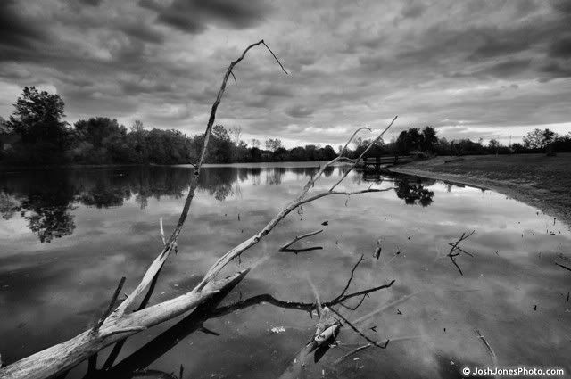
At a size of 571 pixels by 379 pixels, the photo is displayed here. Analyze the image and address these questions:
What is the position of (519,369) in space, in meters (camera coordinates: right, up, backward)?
(3.43, -2.64, -4.09)

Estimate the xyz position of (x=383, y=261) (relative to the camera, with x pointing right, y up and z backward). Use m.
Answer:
(2.91, -2.16, -8.34)

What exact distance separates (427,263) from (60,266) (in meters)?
10.8

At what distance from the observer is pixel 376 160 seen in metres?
60.8

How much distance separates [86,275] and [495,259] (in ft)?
38.6

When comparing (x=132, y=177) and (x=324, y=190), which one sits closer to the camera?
(x=324, y=190)

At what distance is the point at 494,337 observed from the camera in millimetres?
4801

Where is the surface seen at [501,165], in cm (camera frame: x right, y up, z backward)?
(2659, 296, -3434)

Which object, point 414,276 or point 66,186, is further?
point 66,186

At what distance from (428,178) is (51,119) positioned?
299 ft

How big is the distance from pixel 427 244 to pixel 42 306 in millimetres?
10898

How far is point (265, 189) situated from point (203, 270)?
1946 cm

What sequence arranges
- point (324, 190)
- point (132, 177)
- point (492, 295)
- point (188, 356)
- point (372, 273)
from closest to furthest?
point (188, 356) → point (492, 295) → point (372, 273) → point (324, 190) → point (132, 177)

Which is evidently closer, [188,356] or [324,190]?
[188,356]

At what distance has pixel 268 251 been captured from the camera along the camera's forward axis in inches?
375

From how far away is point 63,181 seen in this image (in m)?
33.2

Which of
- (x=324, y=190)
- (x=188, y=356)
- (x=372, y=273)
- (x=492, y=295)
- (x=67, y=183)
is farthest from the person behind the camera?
(x=67, y=183)

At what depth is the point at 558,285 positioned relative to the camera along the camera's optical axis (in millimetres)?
6582

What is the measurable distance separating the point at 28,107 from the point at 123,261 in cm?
9251

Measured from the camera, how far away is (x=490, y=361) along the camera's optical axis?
4.27m

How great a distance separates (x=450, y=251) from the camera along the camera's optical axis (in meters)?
9.09

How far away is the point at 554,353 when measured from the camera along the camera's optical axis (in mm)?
4375

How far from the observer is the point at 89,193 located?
22.8 metres
